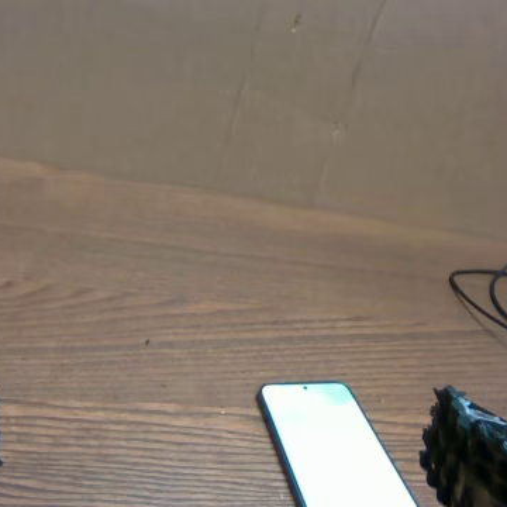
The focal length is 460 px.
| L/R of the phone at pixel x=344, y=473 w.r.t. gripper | right |
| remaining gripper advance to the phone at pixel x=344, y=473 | 5in |
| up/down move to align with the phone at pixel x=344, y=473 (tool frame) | down: 7in |
